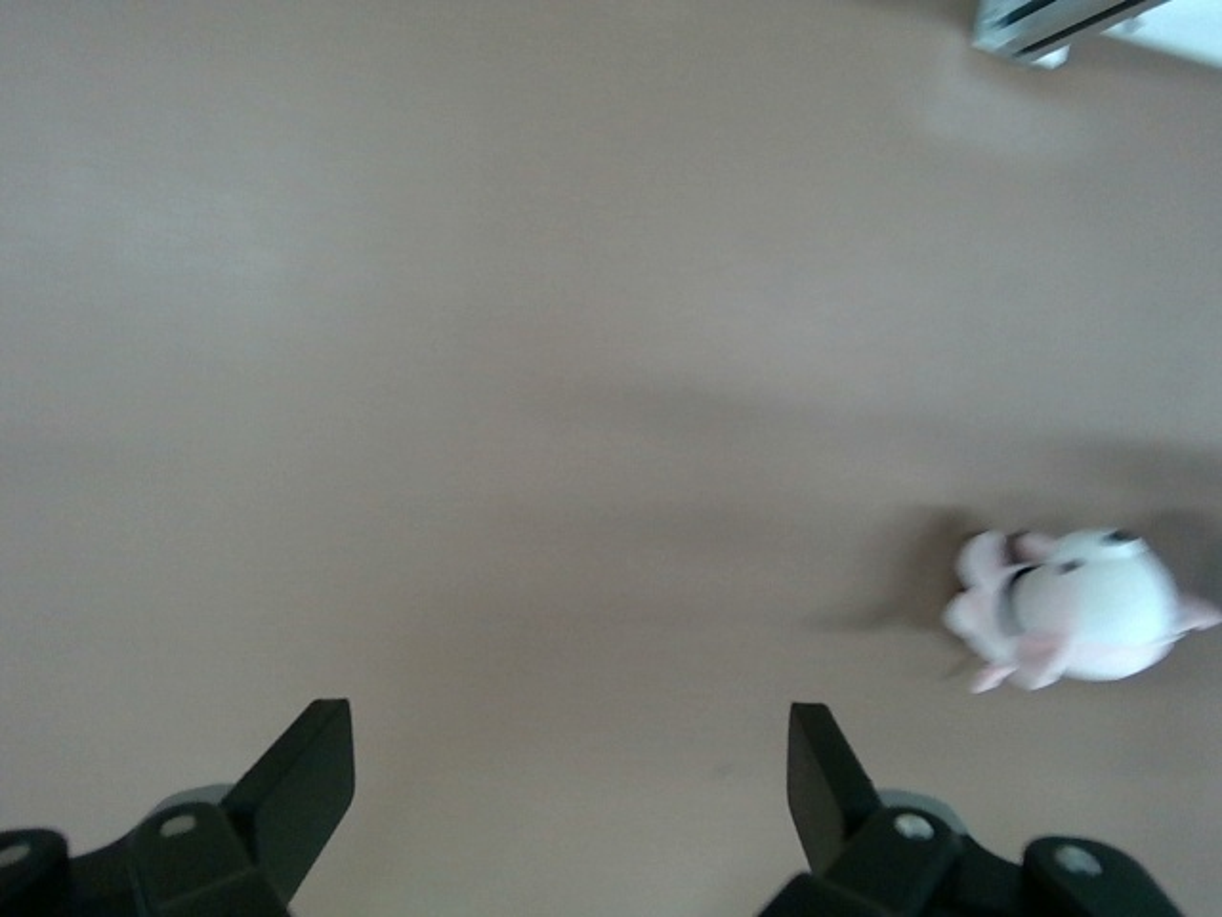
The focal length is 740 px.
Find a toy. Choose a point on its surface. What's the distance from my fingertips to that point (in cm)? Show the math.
Where the fingertips would meet: at (570, 746), depth ≈ 16.4 cm
Toy: at (1083, 606), depth ≈ 53.8 cm
Forward = object depth - fingertip depth = 53.8 - 16.4 = 37.4 cm
Right of the fingertips ≈ 35.2 cm
Down from the fingertips ≈ 4.0 cm
Straight-line distance = √(forward² + right² + down²) = √(37.4² + 35.2² + 4.0²) = 51.5 cm
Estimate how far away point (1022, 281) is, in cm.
63.6
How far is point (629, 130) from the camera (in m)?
0.544
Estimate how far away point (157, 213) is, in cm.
49.3
